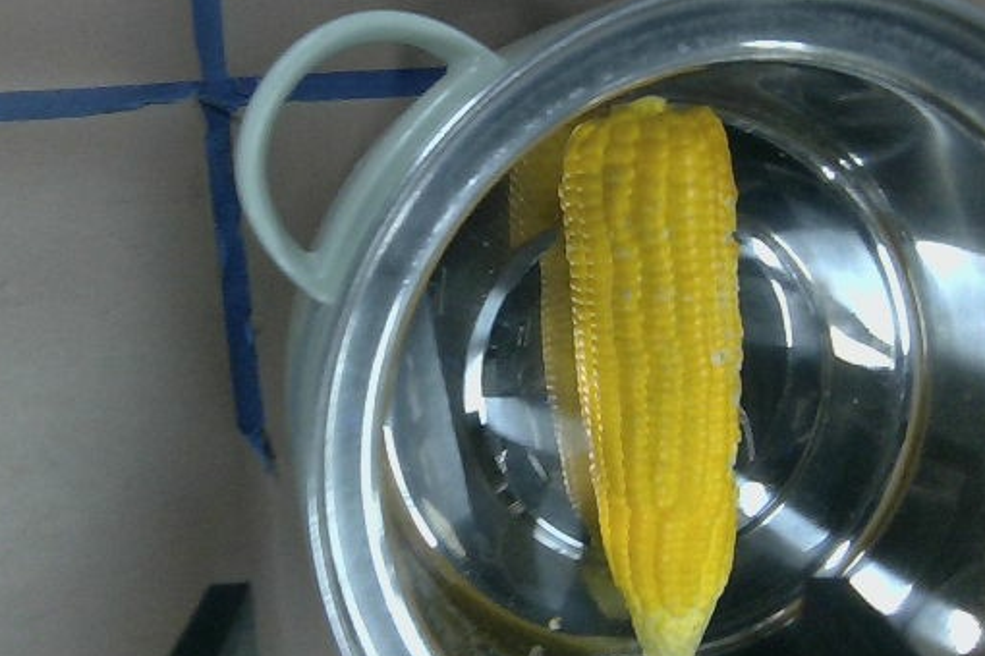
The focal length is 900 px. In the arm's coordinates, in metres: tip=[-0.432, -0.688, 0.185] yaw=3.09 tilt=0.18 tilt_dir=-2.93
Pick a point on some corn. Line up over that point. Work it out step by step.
Corn: at (649, 195)
Spot straight below the gripper: (420, 428)
Gap right in the picture ≈ 0.054 m
Gap up in the picture ≈ 0.075 m
Picture right, in the arm's axes = (cos(yaw), sin(yaw)) = (cos(3.09), sin(3.09)) = (-0.999, 0.052)
Picture up, in the arm's axes = (-sin(yaw), cos(yaw)) = (-0.052, -0.999)
Move = gap right × picture right + gap up × picture up = 0.054 × (-0.999, 0.052) + 0.075 × (-0.052, -0.999) = (-0.058, -0.072) m
Target = tip + move = (-0.432, -0.688) + (-0.058, -0.072) = (-0.490, -0.760) m
Length of the move = √((-0.058)² + (-0.072)²) = 0.092 m
Already lined up (within 0.02 m)? 0.092 ≥ 0.02, so no
